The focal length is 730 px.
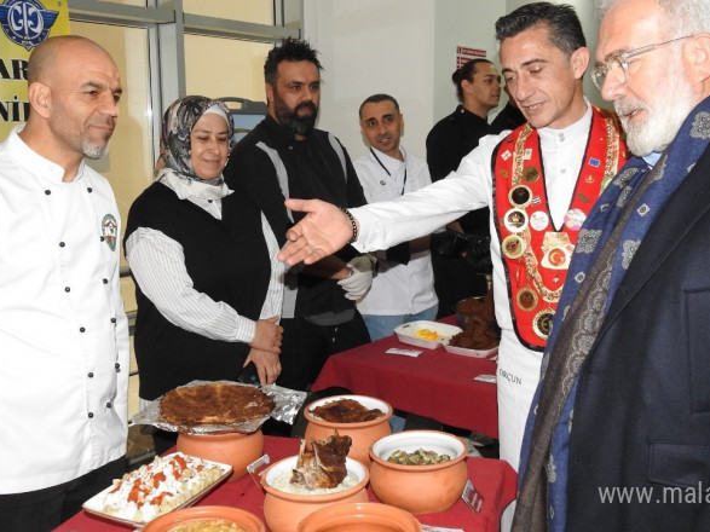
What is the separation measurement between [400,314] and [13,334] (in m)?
2.46

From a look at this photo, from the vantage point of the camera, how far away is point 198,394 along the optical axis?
186 centimetres

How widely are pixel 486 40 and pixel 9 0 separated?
12.0 ft

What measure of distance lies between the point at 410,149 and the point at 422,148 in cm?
11

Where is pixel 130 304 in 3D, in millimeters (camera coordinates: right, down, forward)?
(-1535, 261, 5052)

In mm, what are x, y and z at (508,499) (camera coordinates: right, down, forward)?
(357, 543, 1670)

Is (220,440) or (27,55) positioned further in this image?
(27,55)

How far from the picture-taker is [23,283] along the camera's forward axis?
1914 mm

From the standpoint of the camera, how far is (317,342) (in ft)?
10.2

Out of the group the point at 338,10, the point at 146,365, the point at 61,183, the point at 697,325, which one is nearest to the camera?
the point at 697,325

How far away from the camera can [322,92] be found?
231 inches

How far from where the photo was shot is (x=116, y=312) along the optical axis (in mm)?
2159

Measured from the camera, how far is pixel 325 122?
19.5 feet

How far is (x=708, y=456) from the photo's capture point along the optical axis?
1114mm

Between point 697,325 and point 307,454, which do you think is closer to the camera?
point 697,325

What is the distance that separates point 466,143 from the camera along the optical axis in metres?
4.83

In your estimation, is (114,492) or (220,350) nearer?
(114,492)

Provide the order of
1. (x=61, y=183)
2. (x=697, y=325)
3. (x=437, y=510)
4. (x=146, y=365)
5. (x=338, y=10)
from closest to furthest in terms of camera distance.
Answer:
(x=697, y=325) → (x=437, y=510) → (x=61, y=183) → (x=146, y=365) → (x=338, y=10)

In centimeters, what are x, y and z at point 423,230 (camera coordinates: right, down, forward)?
(21, -11, 222)

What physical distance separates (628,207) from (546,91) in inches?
35.8

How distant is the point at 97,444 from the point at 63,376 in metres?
0.22

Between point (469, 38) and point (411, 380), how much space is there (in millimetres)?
3898

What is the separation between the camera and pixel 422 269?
4.13 meters
